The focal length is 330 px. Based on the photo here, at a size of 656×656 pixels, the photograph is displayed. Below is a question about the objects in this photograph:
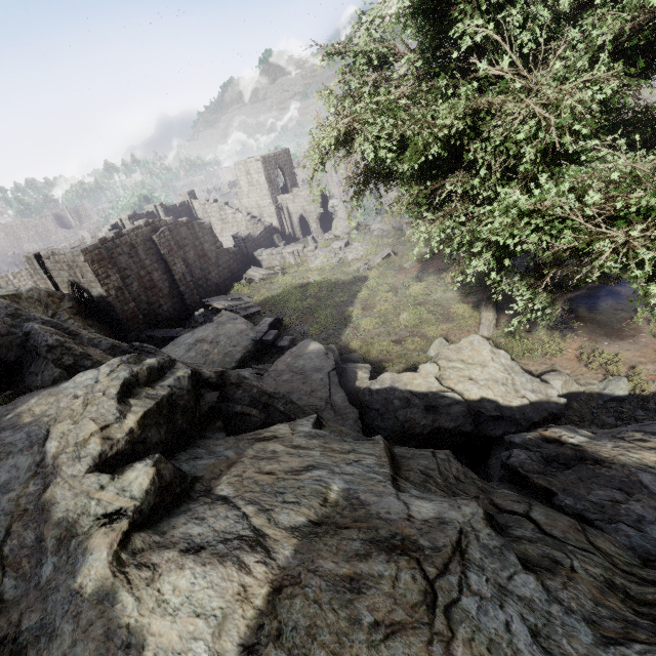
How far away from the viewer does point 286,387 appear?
1121 cm

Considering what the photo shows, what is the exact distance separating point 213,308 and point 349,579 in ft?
78.3

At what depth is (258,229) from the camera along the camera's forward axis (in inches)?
1373

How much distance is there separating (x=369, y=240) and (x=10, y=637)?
29098 mm

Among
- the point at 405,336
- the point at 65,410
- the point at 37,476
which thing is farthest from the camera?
the point at 405,336

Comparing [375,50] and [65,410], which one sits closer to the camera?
[65,410]

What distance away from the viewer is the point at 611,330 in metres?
11.8

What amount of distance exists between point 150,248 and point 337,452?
76.9 ft

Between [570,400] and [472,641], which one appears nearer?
[472,641]

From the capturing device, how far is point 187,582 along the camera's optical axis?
2.53 metres

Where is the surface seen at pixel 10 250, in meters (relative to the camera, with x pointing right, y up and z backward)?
(-73.32, 17.89, -75.81)

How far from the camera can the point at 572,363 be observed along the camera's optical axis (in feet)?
36.1

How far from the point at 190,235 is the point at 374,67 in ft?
66.9

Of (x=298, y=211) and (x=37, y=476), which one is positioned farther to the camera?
(x=298, y=211)

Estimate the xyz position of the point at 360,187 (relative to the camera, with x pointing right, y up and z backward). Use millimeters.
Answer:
(1061, 4629, -10773)

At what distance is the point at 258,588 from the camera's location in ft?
7.93

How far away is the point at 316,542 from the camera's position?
270cm

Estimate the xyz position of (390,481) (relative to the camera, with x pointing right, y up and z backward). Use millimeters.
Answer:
(660, -1631, -3490)

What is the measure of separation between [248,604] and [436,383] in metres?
7.88

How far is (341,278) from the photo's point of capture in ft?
76.9

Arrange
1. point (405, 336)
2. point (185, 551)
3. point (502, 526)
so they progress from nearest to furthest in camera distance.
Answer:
point (185, 551) → point (502, 526) → point (405, 336)

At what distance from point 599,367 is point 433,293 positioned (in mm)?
8656

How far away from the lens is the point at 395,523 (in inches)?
111
